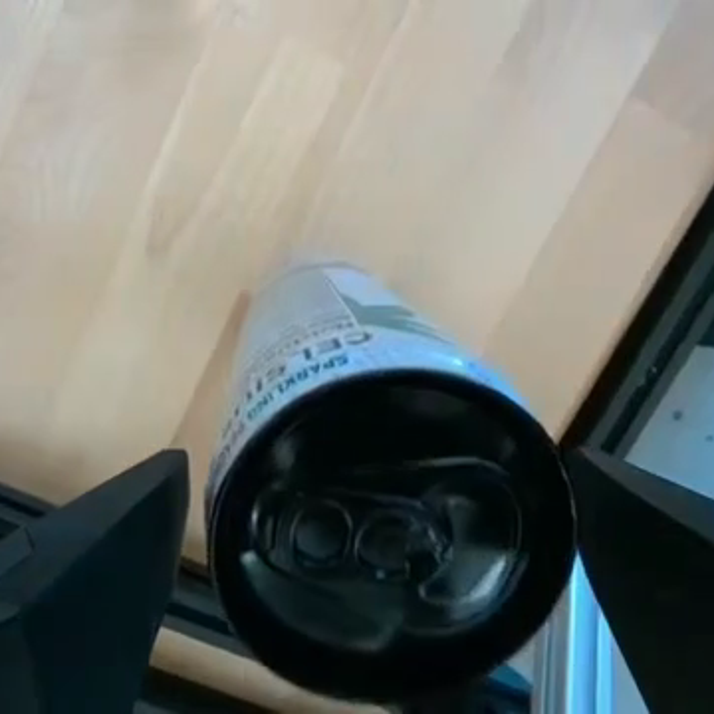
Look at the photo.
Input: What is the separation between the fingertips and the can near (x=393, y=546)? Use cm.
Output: 1.5 cm
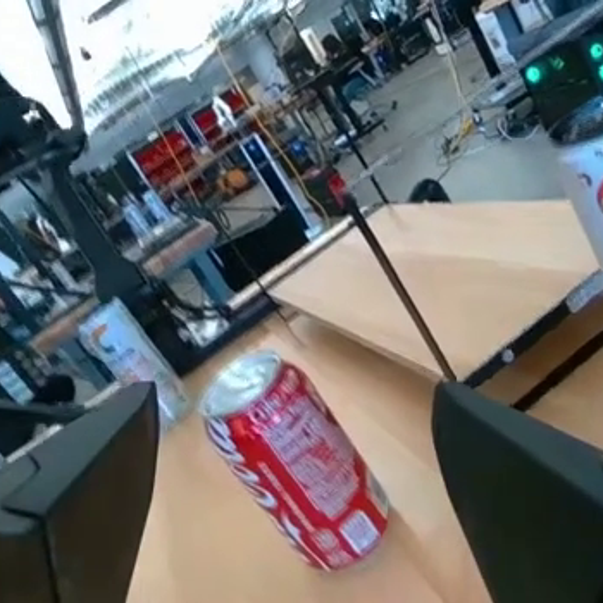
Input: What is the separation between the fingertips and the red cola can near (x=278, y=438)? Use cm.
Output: 18.5 cm
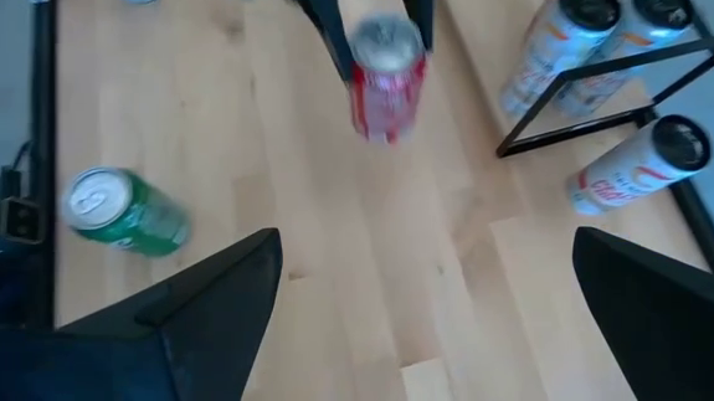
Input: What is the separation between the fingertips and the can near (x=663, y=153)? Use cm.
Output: 33.1 cm
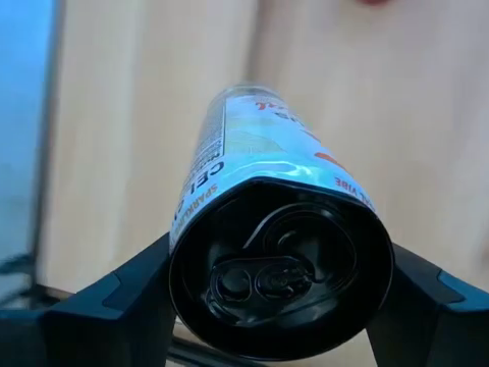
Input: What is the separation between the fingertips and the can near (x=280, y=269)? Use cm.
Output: 3.0 cm
